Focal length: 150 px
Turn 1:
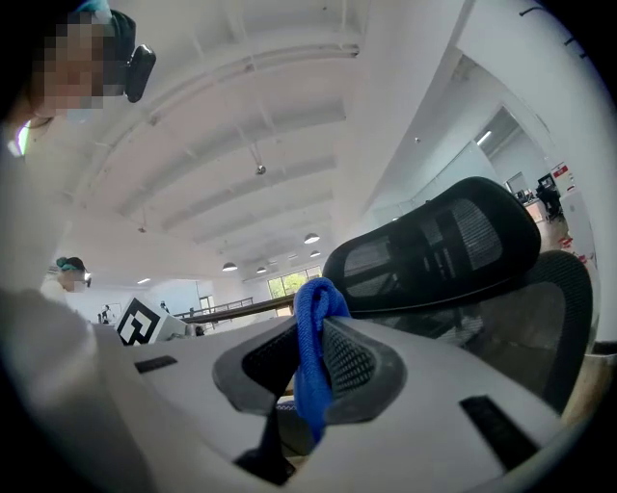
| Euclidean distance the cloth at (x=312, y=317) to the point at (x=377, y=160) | 2.4 metres |
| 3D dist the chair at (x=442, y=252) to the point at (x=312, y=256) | 6.5 metres |
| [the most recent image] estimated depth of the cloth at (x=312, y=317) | 0.1 metres |
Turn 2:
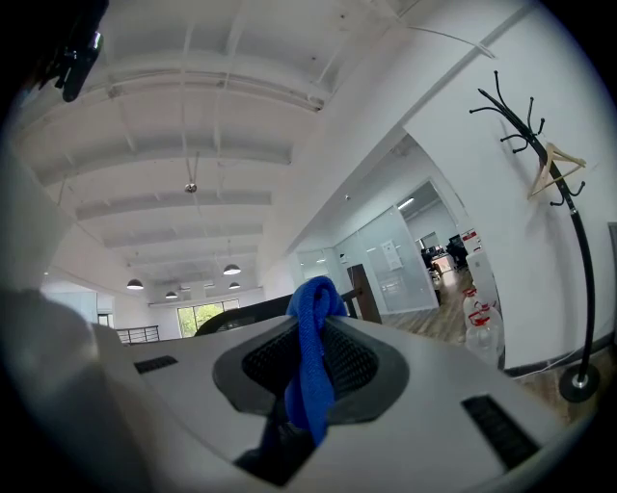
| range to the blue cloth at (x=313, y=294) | 0.1 metres |
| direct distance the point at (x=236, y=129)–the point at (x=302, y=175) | 1.4 metres |
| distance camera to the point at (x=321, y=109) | 1.7 metres |
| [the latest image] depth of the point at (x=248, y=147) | 2.2 metres |
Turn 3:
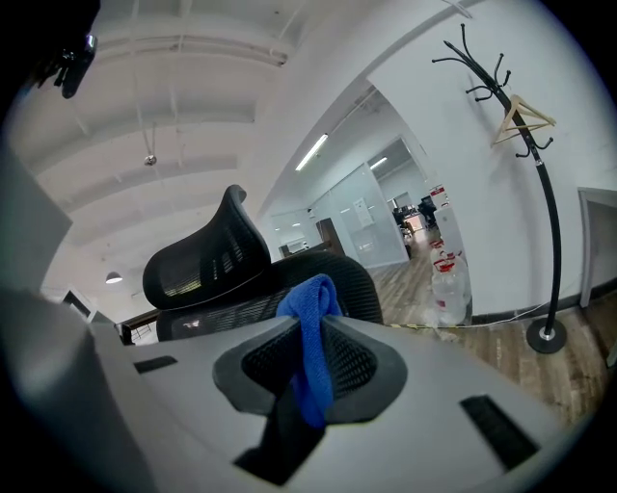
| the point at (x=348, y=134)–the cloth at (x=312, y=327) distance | 3.7 metres |
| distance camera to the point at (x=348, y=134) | 2.7 metres |
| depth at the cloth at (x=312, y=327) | 0.1 metres |
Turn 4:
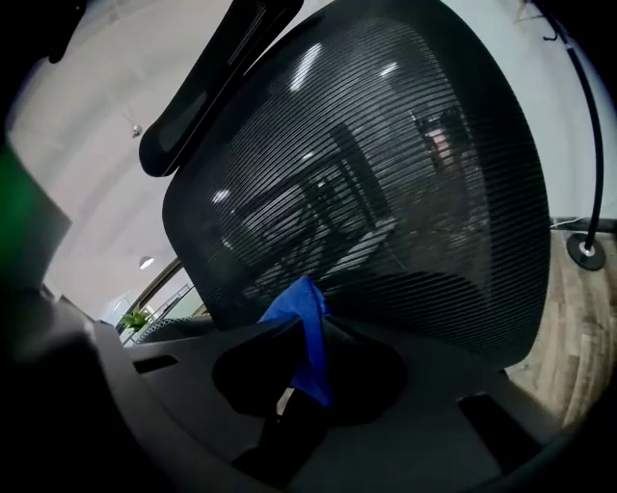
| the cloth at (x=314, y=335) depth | 0.1 metres |
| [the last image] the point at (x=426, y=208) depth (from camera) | 0.1 metres |
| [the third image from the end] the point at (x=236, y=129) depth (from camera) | 1.8 metres |
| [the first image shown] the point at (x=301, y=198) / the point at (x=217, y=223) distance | 2.8 metres |
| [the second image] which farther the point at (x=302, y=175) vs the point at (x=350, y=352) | the point at (x=302, y=175) |
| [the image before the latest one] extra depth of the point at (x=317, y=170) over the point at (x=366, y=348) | 3.4 metres |
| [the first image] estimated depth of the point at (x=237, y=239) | 5.3 metres |
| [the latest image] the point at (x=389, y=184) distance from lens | 0.1 metres |
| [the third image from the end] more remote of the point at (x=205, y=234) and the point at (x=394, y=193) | the point at (x=205, y=234) |
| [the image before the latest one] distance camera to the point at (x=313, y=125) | 1.3 metres |
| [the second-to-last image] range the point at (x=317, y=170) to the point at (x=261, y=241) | 3.8 metres |
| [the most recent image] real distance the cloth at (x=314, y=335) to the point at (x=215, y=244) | 0.2 metres |
